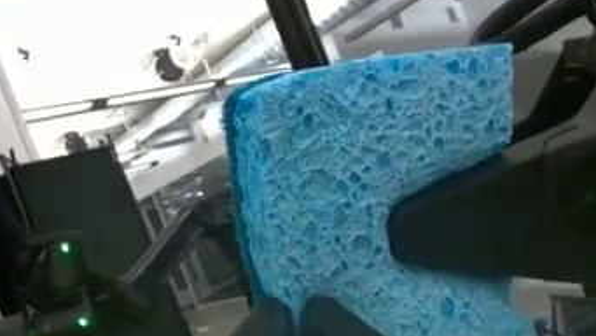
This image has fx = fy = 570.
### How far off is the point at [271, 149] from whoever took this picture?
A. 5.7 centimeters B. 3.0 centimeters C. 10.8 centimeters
C.

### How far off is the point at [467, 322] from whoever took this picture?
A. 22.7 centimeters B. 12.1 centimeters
B.

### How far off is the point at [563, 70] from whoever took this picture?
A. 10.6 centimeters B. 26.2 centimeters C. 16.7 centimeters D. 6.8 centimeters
C.

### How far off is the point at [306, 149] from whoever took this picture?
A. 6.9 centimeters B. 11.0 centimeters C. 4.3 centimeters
B.

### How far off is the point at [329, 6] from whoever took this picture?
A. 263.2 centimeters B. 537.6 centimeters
B.

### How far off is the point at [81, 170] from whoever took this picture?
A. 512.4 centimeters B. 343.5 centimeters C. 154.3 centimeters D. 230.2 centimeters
D.

